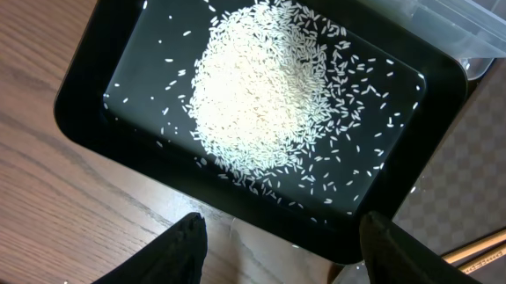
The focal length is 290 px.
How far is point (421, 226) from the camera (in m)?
0.280
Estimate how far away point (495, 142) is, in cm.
27.0
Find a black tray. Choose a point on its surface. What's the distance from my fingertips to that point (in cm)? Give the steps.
Where the fingertips would meet: pixel (278, 227), depth ≈ 9.5 cm
Black tray: pixel (117, 130), depth ≈ 24.8 cm
Forward = object depth - fingertip depth = 24.8 - 9.5 = 15.3 cm
Right of the fingertips ≈ -14.2 cm
Down from the fingertips ≈ -3.0 cm
Distance = √(forward² + right² + down²) = √(15.3² + (-14.2)² + (-3.0)²) = 21.1 cm
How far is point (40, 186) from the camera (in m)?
0.257
